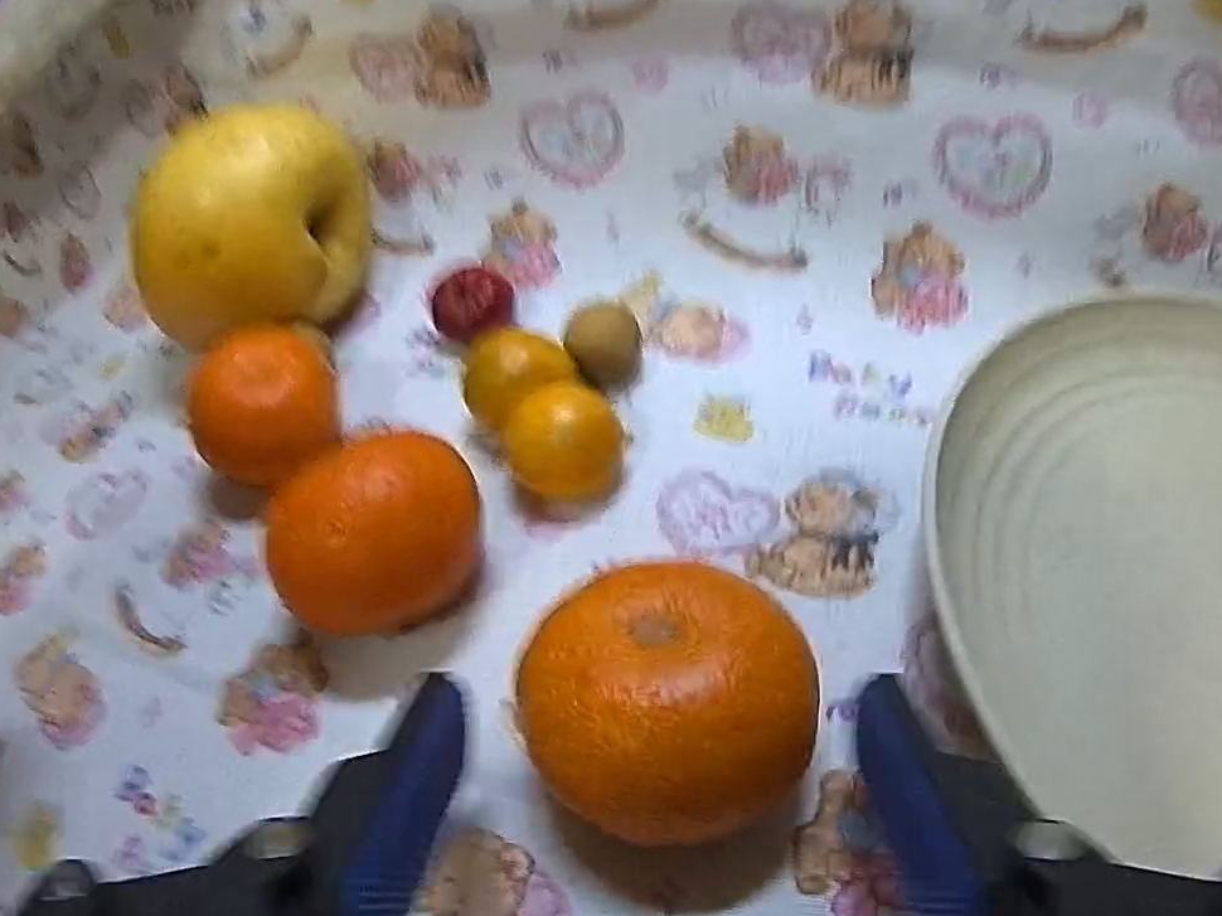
Would someone who claims the large orange near column 371, row 542 lies left of the image centre be mistaken? no
From the camera's perspective, is 'to the left of the fruit near column 664, row 691' a wrong description of where the large orange near column 371, row 542 is? no
